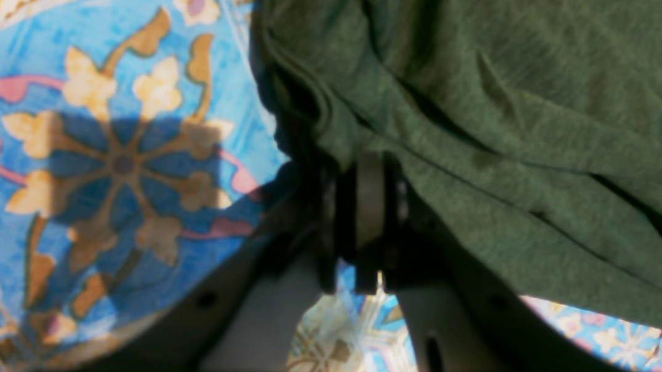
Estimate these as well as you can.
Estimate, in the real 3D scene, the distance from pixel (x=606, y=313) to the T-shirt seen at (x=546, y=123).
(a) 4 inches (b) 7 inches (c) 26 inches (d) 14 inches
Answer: (a)
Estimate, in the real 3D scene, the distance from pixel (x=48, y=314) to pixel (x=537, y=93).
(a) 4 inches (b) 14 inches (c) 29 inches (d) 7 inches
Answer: (d)
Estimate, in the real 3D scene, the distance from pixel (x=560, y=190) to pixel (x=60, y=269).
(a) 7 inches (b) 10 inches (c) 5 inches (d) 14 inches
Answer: (a)
